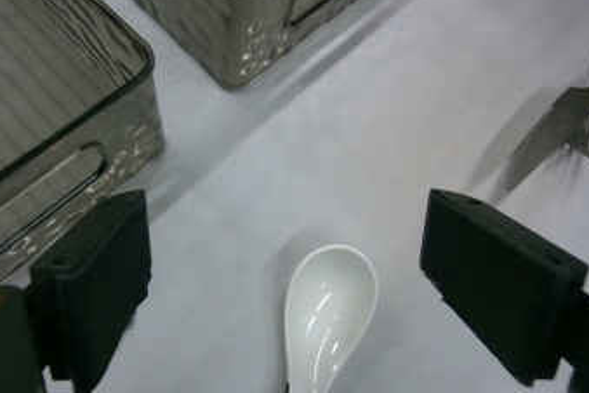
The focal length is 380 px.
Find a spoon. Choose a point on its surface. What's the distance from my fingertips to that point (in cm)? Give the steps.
Where the fingertips would meet: at (289, 209), depth ≈ 11.4 cm
Spoon: at (332, 289), depth ≈ 18.9 cm
Forward = object depth - fingertip depth = 18.9 - 11.4 = 7.5 cm
Right of the fingertips ≈ 2.8 cm
Down from the fingertips ≈ 4.5 cm
Straight-line distance = sqrt(forward^2 + right^2 + down^2) = sqrt(7.5^2 + 2.8^2 + 4.5^2) = 9.2 cm
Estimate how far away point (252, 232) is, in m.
0.198
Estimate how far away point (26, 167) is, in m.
0.120
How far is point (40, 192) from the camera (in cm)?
13.9
